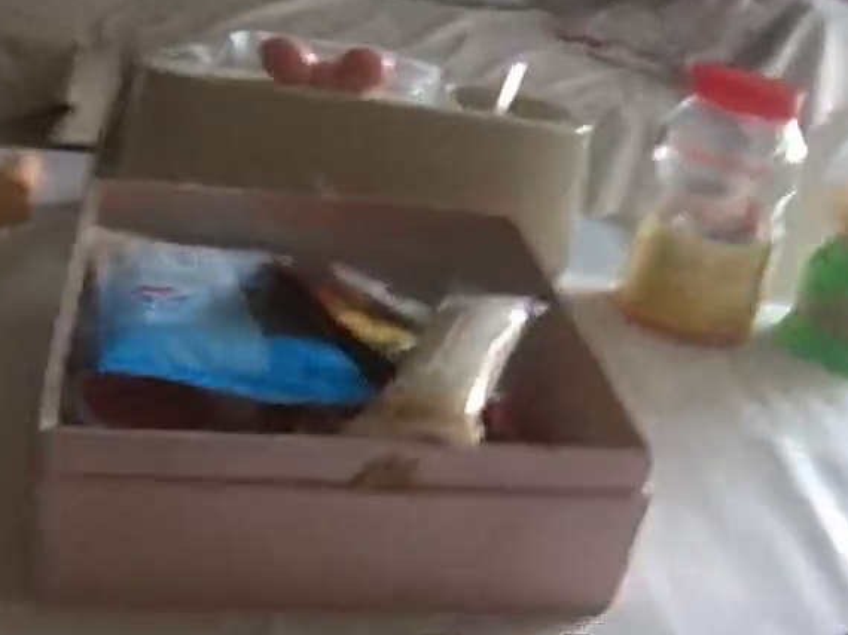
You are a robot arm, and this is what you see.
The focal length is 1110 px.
Would cropping away the left half of this picture keep the blue packet at 177,314 in view?
Answer:
no
If I'm looking into the lens and want the blue packet at 177,314 moved next to the red-lidded jar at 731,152, do I move it to my right or left?
Answer:
left
Which way, right or left, is the correct direction to pan the camera to centre the red-lidded jar?
Answer:
right
Suppose the wrist-camera picture is spun 180 degrees. Of the red-lidded jar or the blue packet at 177,314, which ends up closer to the image's top?
Answer:
the blue packet
If a level laser beam moves downward across the image from its top, which of the red-lidded jar or the blue packet at 177,314 does it cross first?
Answer:
the red-lidded jar
Suppose a cable pulls the red-lidded jar and the blue packet at 177,314 toward the lens at the same speed. Does the blue packet at 177,314 arrive first?
Answer:
yes
